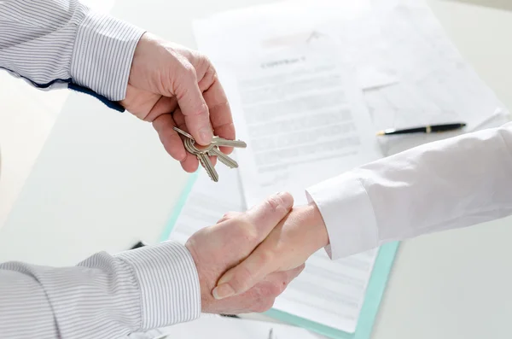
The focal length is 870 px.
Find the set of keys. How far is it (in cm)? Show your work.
Location: (211, 152)
Opposite edges: (174, 130), (237, 163)
Span in pixels = sqrt((237 - 174)^2 + (163 - 130)^2) = 71 px
Real span ≈ 7.9 cm
Depth = focal length * real span / span in pixels = 870 * 7.9 / 71 = 96.8 cm
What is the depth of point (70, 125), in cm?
108.9
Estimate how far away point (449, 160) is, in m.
0.888
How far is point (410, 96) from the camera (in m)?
1.061
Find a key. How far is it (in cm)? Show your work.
Location: (201, 158)
Opposite edges: (186, 137), (218, 181)
Span in pixels = sqrt((218 - 186)^2 + (181 - 137)^2) = 54 px
Real span ≈ 5.9 cm
Depth = focal length * real span / span in pixels = 870 * 5.9 / 54 = 95.1 cm
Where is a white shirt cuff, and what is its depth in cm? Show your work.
Location: (104, 55)
Opposite edges: (101, 95), (106, 14)
Span in pixels = sqrt((106 - 101)^2 + (95 - 14)^2) = 81 px
Real span ≈ 8.8 cm
Depth = focal length * real span / span in pixels = 870 * 8.8 / 81 = 94.5 cm
